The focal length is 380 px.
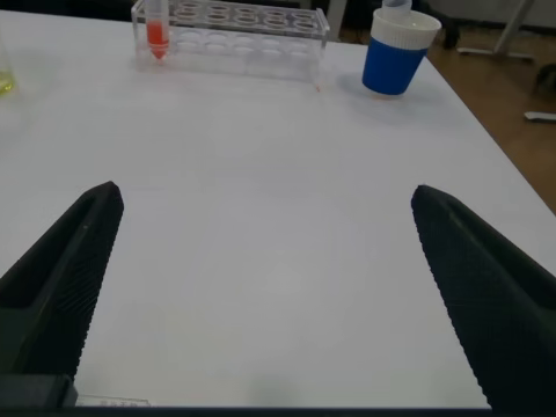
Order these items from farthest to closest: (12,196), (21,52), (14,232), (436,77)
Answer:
1. (436,77)
2. (21,52)
3. (12,196)
4. (14,232)

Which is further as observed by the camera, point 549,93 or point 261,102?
point 549,93

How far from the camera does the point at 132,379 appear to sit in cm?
20.7

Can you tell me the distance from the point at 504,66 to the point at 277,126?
289.7 centimetres

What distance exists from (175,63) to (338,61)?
0.789 ft

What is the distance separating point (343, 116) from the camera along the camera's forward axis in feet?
1.498

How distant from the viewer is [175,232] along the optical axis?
0.289 m

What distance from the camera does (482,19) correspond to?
10.969 feet

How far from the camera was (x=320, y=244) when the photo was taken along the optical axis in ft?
0.997

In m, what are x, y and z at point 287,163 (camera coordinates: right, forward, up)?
(0.009, 0.375, 0.044)

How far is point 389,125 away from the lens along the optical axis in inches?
17.91

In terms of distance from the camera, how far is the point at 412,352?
0.823 feet

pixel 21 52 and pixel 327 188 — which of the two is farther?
pixel 21 52

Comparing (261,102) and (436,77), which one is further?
(436,77)

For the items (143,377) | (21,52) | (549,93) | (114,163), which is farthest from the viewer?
(549,93)

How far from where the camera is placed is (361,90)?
1.676ft

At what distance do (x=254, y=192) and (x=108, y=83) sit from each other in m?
0.251

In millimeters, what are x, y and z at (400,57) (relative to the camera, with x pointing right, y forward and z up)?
(142, 458, 177)

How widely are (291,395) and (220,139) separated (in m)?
0.257

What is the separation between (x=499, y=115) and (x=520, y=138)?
231 mm

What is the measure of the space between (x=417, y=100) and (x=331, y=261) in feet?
1.038

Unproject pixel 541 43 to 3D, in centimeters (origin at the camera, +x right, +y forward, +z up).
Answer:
(208.2, 321.2, 131.2)

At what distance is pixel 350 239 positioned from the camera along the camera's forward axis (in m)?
0.314
